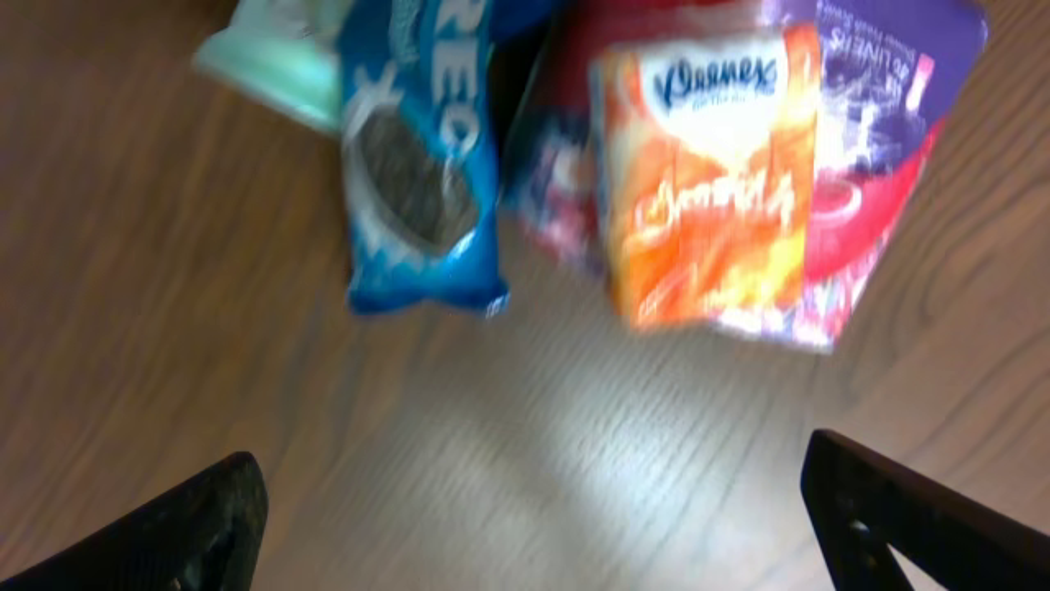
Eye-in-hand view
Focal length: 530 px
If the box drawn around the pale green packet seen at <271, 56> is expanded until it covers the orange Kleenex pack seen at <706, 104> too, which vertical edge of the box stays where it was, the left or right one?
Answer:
Left.
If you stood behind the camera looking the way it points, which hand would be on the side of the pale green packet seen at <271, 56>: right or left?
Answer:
Left.
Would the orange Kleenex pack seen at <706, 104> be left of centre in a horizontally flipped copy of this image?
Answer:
Yes.
